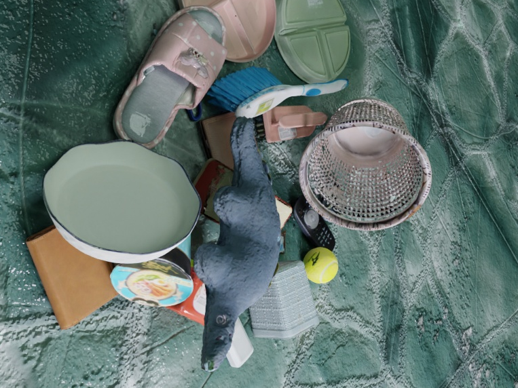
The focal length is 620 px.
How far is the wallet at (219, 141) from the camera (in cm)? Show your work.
Opposite edges: (231, 112), (229, 168)
True size ≈ 9.5 cm
Apparent size = √((231 − 229)² + (168 − 112)²) = 56 px
Distance = focal length × true size ÷ apparent size = 620 × 9.5 ÷ 56 = 105.2 cm
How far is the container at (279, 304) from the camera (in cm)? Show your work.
Opposite edges: (283, 261), (283, 338)
True size ≈ 13.0 cm
Apparent size = 338 − 261 = 77 px
Distance = focal length × true size ÷ apparent size = 620 × 13.0 ÷ 77 = 104.7 cm
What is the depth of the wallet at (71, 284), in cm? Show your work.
Opposite edges: (50, 226), (88, 315)
True size ≈ 13.0 cm
Apparent size = √((88 − 50)² + (315 − 226)²) = 97 px
Distance = focal length × true size ÷ apparent size = 620 × 13.0 ÷ 97 = 83.1 cm
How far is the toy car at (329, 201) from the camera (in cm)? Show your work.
Opposite edges: (326, 182), (337, 218)
True size ≈ 7.3 cm
Apparent size = √((337 − 326)² + (218 − 182)²) = 38 px
Distance = focal length × true size ÷ apparent size = 620 × 7.3 ÷ 38 = 119.1 cm
